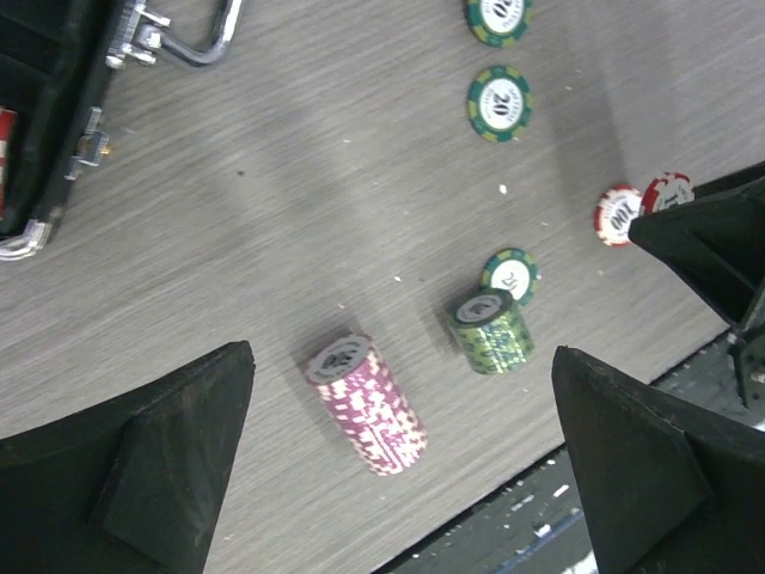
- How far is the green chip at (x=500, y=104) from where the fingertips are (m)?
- 0.186 m
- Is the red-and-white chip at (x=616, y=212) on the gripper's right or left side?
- right
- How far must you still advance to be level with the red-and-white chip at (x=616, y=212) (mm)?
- 169 mm
